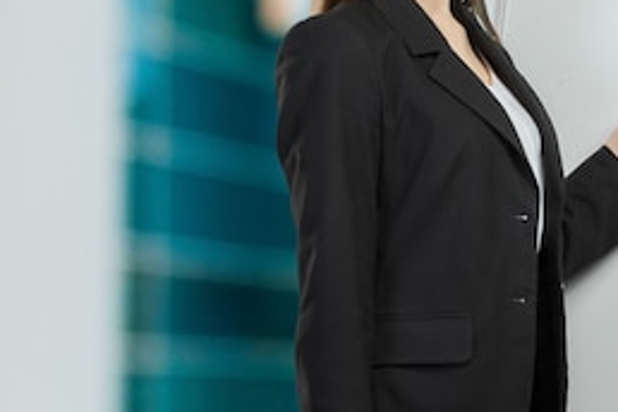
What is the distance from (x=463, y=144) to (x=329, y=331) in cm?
24

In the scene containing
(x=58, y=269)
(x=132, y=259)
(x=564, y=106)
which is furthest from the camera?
(x=132, y=259)

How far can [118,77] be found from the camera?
7.51 m

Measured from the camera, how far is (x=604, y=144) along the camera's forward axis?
91.2 inches

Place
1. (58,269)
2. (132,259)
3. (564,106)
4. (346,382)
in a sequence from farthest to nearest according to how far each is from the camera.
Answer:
(132,259), (58,269), (564,106), (346,382)

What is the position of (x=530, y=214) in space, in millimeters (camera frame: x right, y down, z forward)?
(230, 9, 1899)

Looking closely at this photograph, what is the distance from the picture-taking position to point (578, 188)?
7.38 ft

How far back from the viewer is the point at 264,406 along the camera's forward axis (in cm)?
1205

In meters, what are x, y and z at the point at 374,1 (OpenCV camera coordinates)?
(0.07, -0.21, 1.91)

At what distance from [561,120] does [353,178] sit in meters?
0.63

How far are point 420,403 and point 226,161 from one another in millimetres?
9772

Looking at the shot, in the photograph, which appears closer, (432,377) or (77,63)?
(432,377)

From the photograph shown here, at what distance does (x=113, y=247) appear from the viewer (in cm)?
743

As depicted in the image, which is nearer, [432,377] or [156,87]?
[432,377]

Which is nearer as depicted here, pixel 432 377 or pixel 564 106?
pixel 432 377

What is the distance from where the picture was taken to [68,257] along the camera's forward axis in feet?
23.5

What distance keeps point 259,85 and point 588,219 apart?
9.70 m

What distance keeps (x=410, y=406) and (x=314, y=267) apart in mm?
174

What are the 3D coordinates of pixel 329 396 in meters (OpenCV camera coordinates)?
(0.02, 0.18, 1.76)

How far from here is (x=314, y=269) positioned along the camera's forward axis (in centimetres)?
178

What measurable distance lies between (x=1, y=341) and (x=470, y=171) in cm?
538

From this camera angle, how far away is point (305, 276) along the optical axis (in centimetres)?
180

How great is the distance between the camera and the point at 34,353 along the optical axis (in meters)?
7.08
